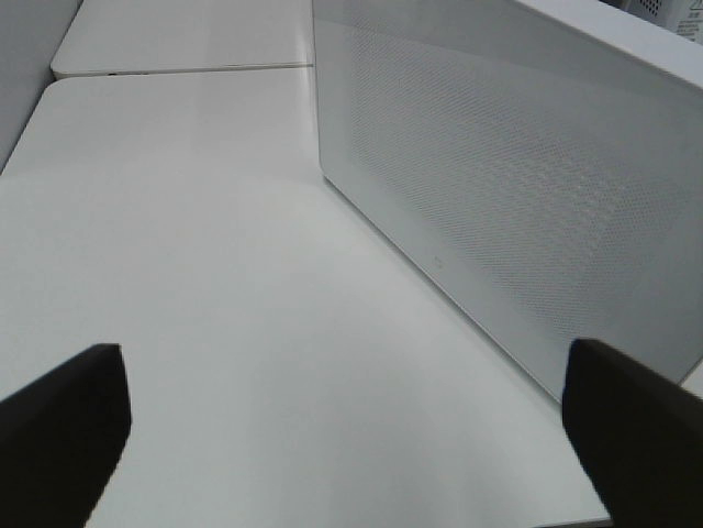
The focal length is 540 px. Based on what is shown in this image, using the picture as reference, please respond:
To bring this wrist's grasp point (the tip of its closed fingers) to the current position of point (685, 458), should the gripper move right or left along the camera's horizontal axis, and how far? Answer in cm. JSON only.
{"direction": "right", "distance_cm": 5.1}

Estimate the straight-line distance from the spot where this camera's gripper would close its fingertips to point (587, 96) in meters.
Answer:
0.20

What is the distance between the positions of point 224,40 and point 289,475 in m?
0.58

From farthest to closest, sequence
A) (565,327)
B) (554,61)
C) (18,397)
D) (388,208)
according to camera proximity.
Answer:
(388,208) → (565,327) → (554,61) → (18,397)

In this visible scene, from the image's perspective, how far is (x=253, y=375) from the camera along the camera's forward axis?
0.40m

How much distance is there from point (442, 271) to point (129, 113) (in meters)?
0.41

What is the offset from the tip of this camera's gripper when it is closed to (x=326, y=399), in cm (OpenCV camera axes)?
(-1.6, 8.1, 26.2)

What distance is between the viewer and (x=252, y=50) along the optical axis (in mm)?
711

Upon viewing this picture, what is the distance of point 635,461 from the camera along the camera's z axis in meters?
0.10

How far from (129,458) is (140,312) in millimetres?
117

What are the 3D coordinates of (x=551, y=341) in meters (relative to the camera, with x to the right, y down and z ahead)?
(0.130, 0.065, 0.351)

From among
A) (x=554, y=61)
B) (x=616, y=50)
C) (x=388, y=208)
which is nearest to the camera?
(x=616, y=50)

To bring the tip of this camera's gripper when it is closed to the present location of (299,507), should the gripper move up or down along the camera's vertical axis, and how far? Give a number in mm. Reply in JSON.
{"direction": "down", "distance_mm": 132}

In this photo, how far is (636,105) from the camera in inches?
9.26

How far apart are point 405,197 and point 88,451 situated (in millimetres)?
341

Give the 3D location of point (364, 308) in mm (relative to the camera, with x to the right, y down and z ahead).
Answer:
(12, 55, 434)

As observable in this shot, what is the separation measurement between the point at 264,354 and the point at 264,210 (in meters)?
0.15

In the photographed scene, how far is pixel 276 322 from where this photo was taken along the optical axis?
0.43 meters

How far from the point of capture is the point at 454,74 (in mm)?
320

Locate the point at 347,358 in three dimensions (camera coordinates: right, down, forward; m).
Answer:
(-0.001, 0.088, 0.404)

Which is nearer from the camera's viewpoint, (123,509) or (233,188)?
(123,509)

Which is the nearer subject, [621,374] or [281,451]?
[621,374]

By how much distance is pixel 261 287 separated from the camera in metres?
0.45

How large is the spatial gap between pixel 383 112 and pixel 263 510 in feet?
0.91

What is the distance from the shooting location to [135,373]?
1.312 feet

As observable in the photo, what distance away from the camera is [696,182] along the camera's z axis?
0.23 meters
